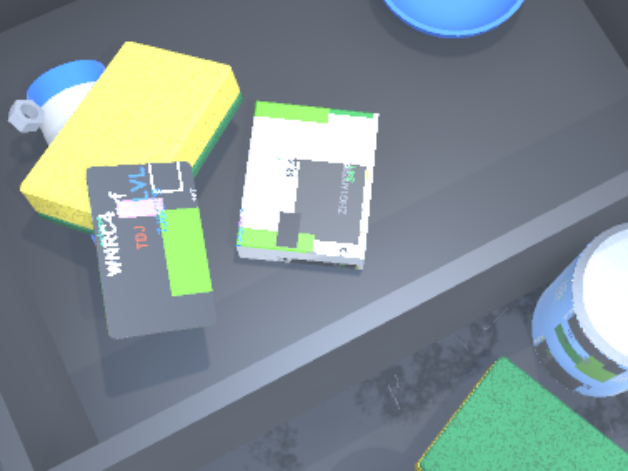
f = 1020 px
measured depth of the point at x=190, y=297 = 51.6 centimetres
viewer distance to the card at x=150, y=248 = 51.4 centimetres
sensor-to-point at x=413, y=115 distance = 62.0 centimetres
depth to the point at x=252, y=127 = 61.9 centimetres
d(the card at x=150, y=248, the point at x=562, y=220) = 20.5 centimetres
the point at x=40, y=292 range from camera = 59.4 centimetres
